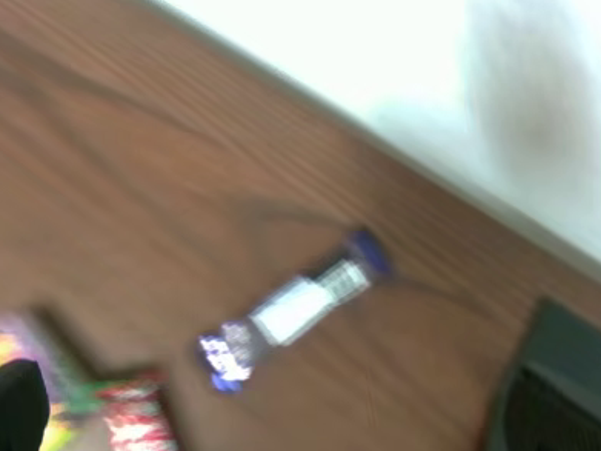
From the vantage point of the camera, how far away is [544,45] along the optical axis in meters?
0.281

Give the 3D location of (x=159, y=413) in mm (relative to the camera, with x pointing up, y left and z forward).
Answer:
(-119, 90, 315)

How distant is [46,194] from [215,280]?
13.6cm

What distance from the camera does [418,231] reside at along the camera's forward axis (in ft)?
1.213

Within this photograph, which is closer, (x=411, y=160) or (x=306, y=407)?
(x=306, y=407)

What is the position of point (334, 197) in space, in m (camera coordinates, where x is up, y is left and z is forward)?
(0.020, -0.024, 0.369)

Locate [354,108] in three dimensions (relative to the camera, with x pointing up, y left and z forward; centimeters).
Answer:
(9.2, -4.2, 39.5)

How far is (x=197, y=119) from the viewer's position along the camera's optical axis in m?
0.374

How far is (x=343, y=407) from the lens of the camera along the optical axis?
330 mm

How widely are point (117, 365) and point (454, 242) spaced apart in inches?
9.80

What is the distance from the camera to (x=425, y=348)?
1.139ft

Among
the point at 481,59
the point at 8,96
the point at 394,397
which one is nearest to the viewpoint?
the point at 481,59

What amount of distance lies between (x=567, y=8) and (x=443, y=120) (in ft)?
0.407

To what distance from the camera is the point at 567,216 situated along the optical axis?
0.376 metres

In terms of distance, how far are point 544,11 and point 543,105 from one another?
0.223 ft

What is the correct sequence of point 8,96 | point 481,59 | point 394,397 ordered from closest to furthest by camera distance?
point 481,59, point 394,397, point 8,96

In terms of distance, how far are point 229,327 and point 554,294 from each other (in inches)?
9.17

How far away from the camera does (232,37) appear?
1.301ft

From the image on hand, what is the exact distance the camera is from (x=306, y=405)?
32.8 centimetres

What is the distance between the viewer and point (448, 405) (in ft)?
1.110

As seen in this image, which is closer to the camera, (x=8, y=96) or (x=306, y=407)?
(x=306, y=407)

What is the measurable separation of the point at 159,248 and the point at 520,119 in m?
0.258
